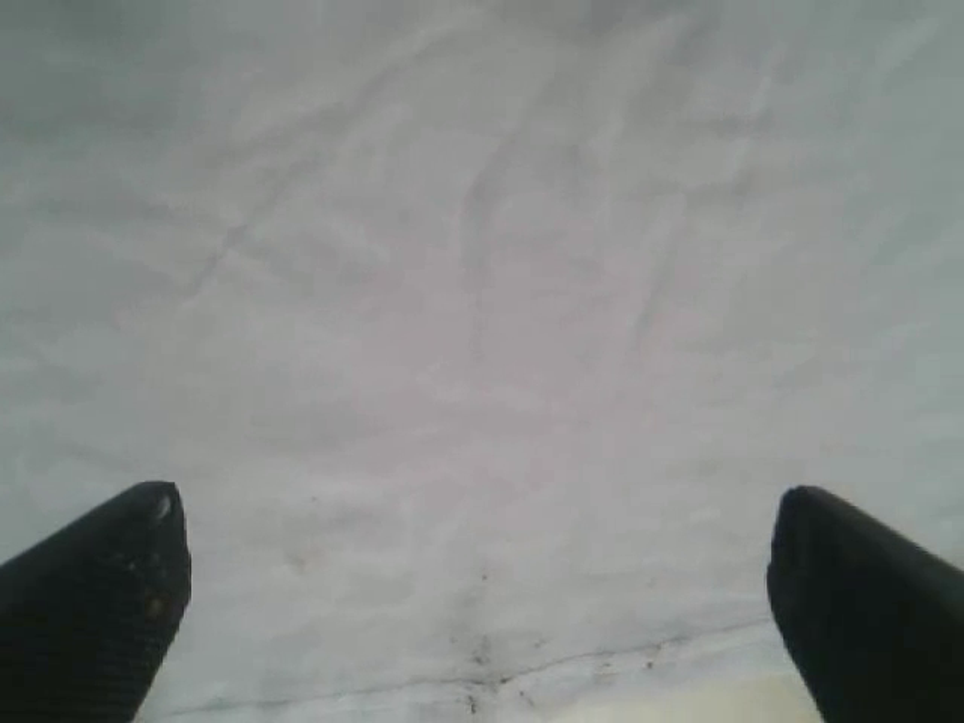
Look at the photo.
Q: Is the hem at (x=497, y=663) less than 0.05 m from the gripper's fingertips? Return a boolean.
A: False
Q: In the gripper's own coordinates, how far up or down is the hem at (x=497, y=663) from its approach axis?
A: Down 0.086 m
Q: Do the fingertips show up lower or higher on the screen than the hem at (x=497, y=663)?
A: Higher
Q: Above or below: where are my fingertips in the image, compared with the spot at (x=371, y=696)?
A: Above
